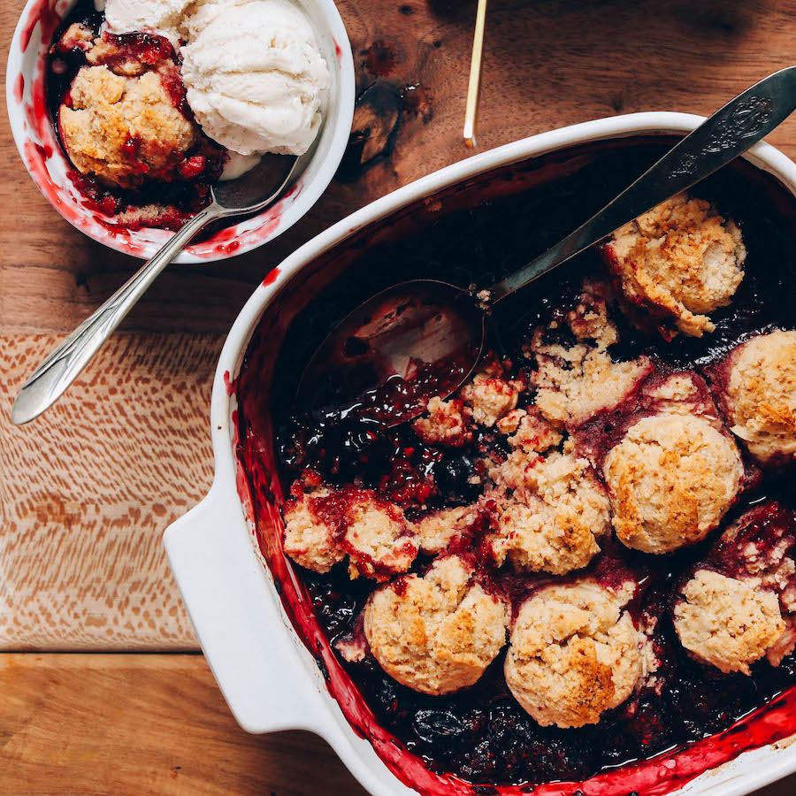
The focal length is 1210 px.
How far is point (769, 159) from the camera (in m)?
0.443
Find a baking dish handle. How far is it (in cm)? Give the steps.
Pixel: (240, 620)
Opposite edges: (192, 508), (287, 728)
Apparent size = √((287 - 192)² + (728 - 508)²) = 240 px
Actual size ≈ 9.0 cm
Distance = focal length · actual size / apparent size = 1210 · 9.0 / 240 = 45.4 cm
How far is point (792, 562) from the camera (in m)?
0.485
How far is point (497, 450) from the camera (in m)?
0.504
